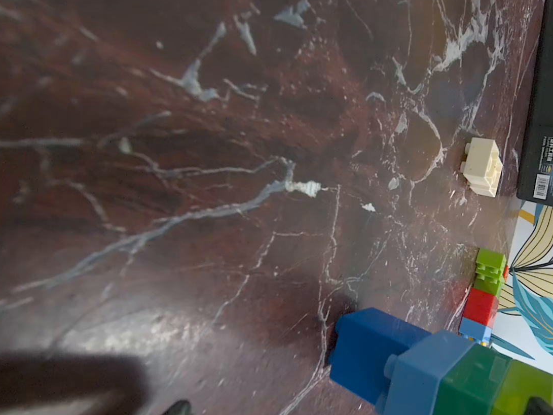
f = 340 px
Of the surface at (224, 164) and the surface at (87, 80), the camera is farther from the surface at (224, 164).
In camera coordinates, the surface at (20, 264) has a depth of 0.08 m.
From the viewpoint of this photo, the surface at (185, 219) is 0.10 m away.
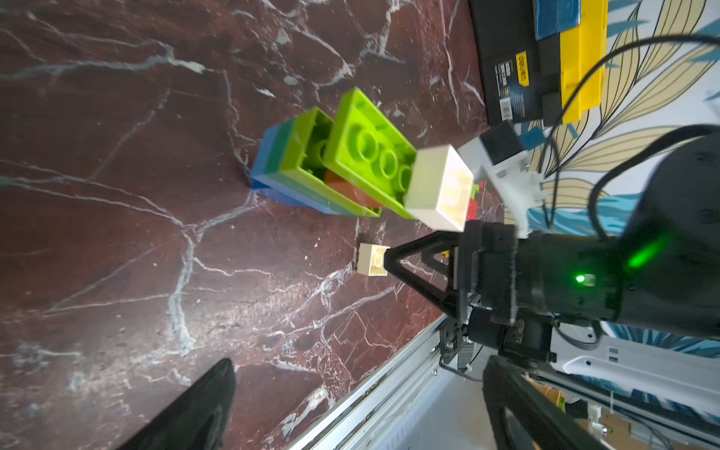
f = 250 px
Of the surface at (432, 398) and the surface at (99, 375), the camera is farther from the surface at (432, 398).
In camera coordinates, the surface at (602, 252) has a depth of 0.17 m.
From the viewpoint of this photo, the surface at (190, 141) is 0.17 m away.
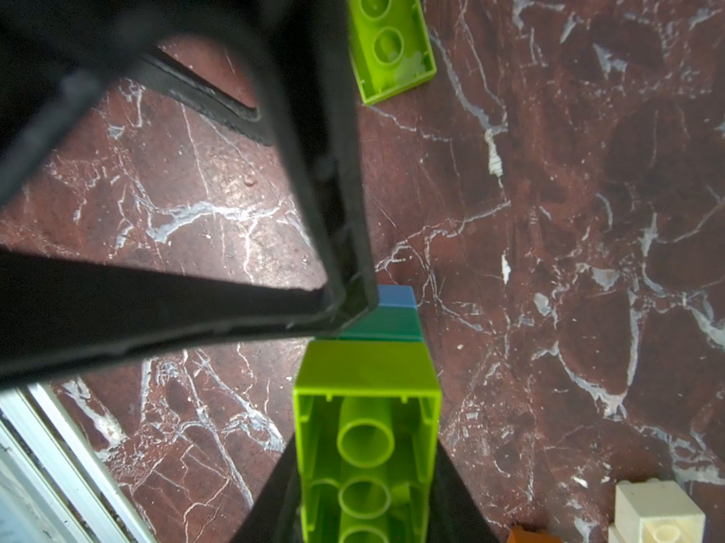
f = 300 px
Of the surface at (308, 408) and the surface at (572, 327), the camera is farther from the surface at (572, 327).
In camera coordinates, the surface at (516, 501) has a depth of 0.20 m.
From the viewpoint of this photo, the surface at (11, 517) is 0.24 m away.
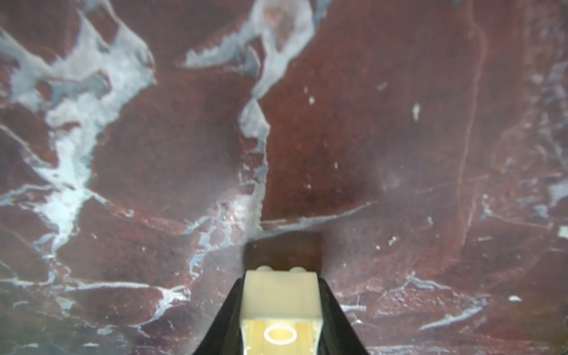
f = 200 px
In camera coordinates, the surface at (240, 170) has a depth of 0.07 m.
From the viewpoint of this photo, the surface at (246, 146) is 0.07 m away.
